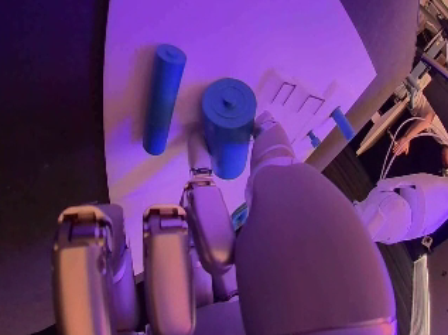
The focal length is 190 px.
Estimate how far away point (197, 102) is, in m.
0.114
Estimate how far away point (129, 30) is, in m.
0.061
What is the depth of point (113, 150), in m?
0.099
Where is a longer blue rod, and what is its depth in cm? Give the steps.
Pixel: (163, 98)
Endpoints: (153, 155), (171, 46)
Span in pixels = √((171 − 153)² + (155 − 46)²) = 110 px
True span ≈ 4.8 cm
Distance from the camera = focal length × true span / span in pixels = 190 × 4.8 / 110 = 8.3 cm
